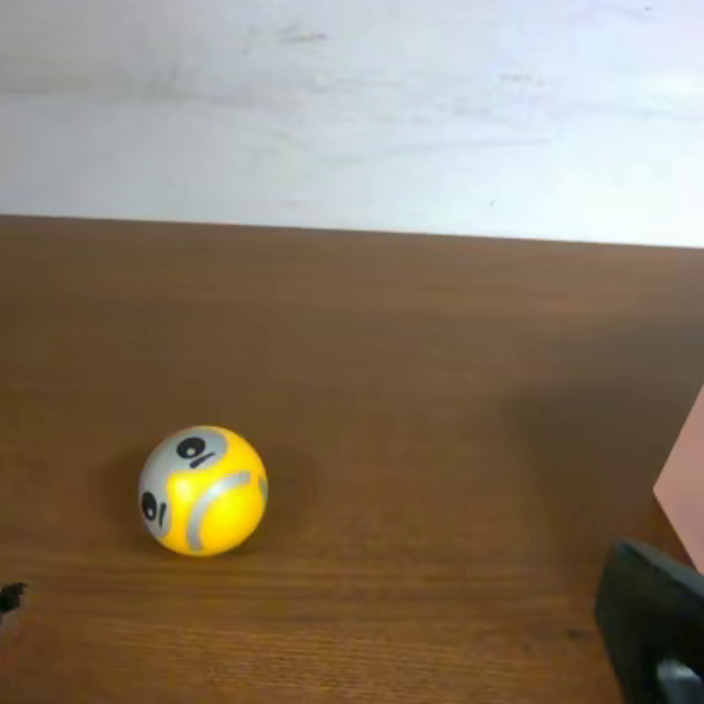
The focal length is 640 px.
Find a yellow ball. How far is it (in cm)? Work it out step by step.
Pixel: (202, 491)
Edge pixels: (202, 425), (202, 556)
Apparent span = 556 - 425 = 131 px
True span ≈ 5.7 cm
Depth = focal length * true span / apparent span = 640 * 5.7 / 131 = 27.8 cm
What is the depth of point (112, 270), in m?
0.537
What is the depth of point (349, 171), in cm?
59.2
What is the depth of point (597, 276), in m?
0.555
